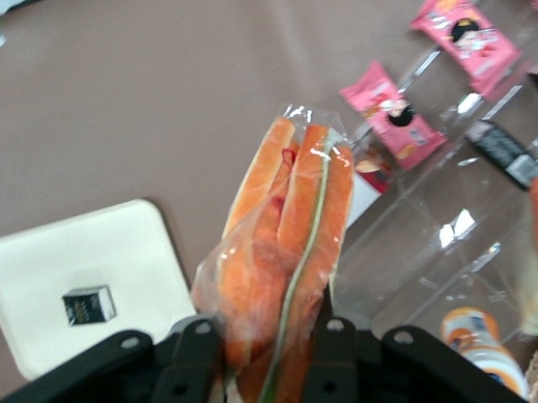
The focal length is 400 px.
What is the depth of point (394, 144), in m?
0.455
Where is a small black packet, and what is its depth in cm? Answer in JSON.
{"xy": [485, 136], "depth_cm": 36.1}
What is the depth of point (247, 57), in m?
0.540
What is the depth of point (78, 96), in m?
0.603
